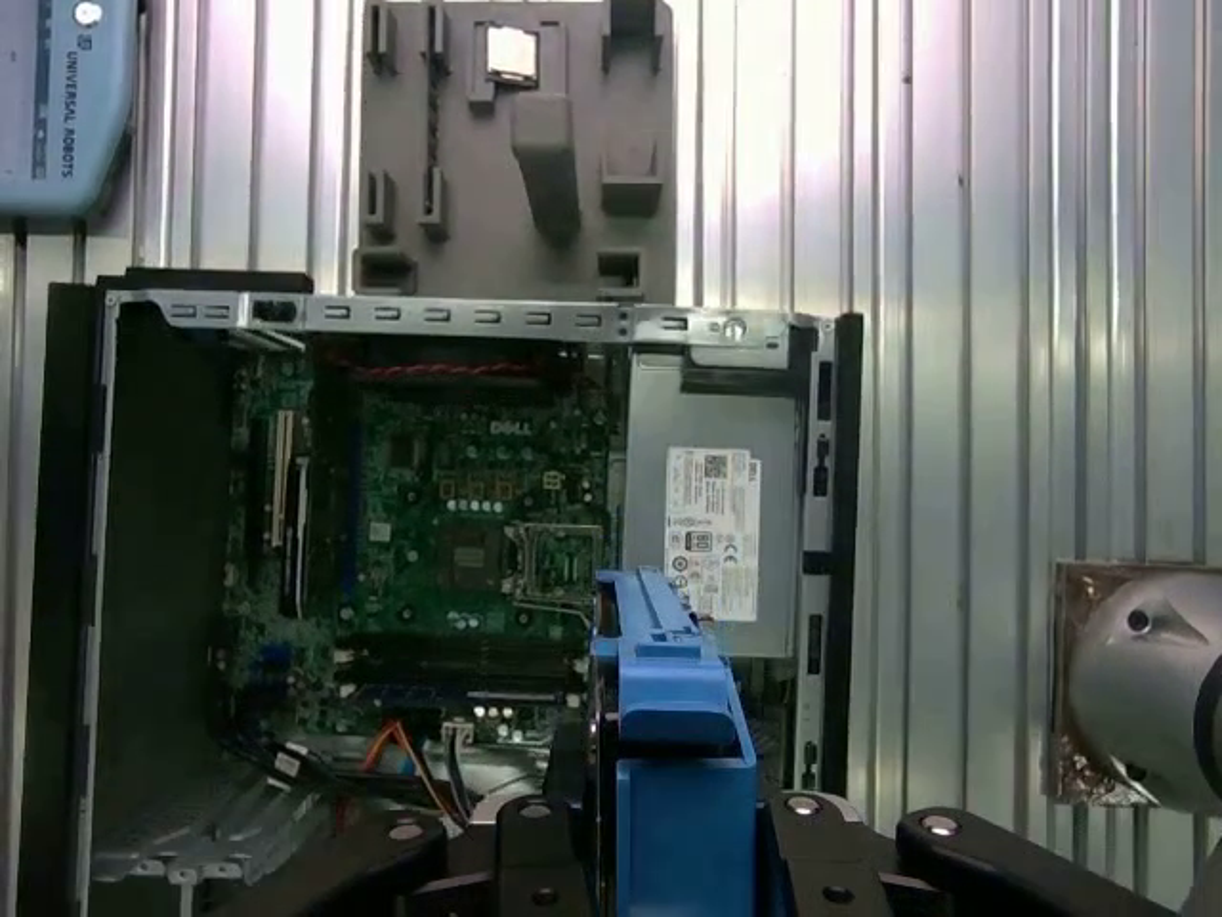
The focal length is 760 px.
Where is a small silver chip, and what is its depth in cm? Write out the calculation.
Position in the image: (510, 46)
Edges: (487, 55), (537, 55)
Size in pixels = 537 - 487 = 50 px
Actual size ≈ 3.2 cm
Distance from the camera = focal length * actual size / size in pixels = 760 * 3.2 / 50 = 48.6 cm
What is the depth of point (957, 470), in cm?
50.8
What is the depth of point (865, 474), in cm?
50.8
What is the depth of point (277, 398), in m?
0.485
